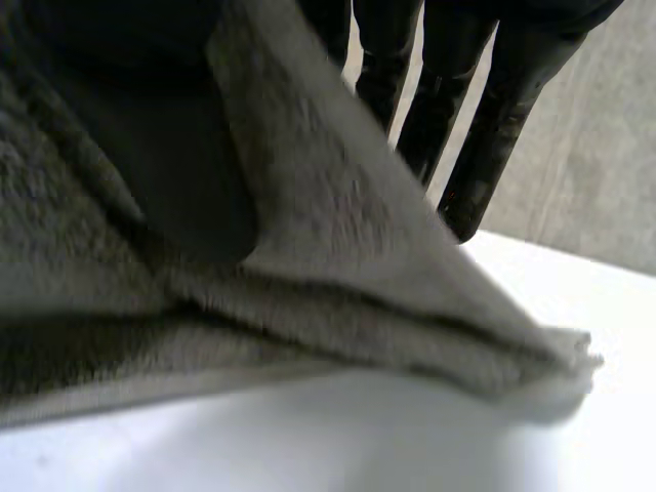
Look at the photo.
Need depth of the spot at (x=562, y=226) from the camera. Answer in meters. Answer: About 0.522 m from the camera.
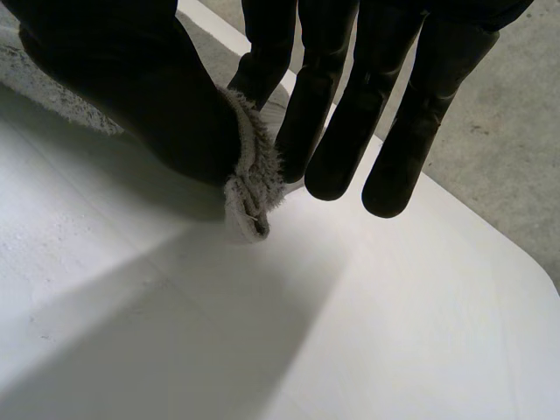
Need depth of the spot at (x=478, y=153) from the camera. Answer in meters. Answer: About 0.576 m from the camera.
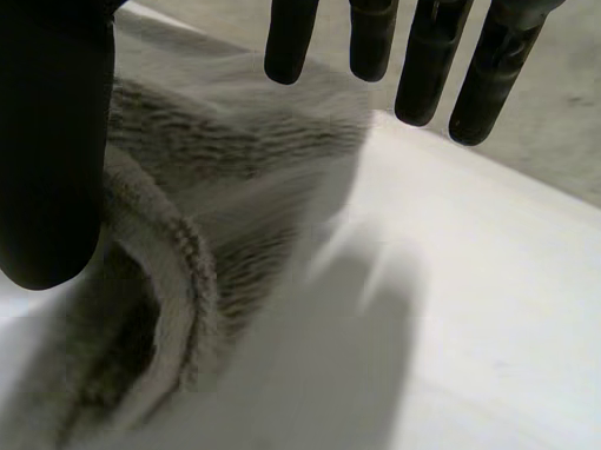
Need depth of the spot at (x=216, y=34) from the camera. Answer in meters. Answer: About 0.711 m from the camera.
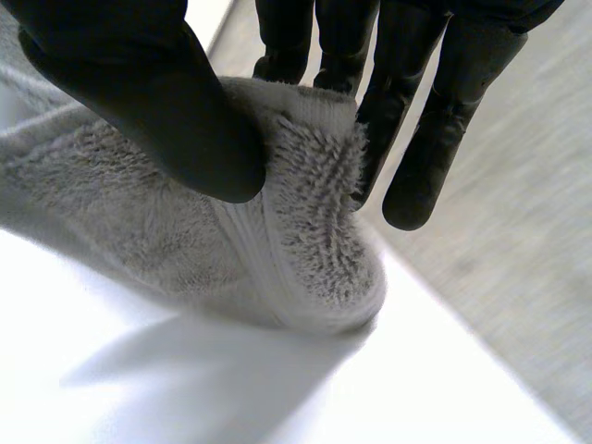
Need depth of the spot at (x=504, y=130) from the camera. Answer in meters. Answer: About 0.539 m from the camera.
